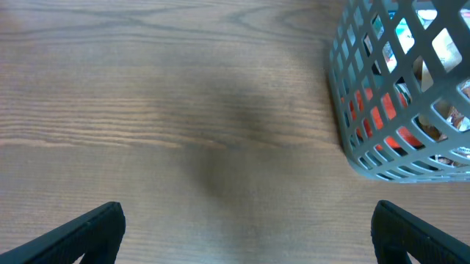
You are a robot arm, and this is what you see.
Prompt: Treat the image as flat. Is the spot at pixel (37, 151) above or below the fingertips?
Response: above

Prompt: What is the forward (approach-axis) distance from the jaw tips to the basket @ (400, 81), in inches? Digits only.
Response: 4.6

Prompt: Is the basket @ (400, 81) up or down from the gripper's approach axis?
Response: up

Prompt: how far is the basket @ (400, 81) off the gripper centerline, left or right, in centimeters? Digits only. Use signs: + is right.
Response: +13.1

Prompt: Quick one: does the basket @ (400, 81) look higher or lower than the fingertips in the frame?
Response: higher

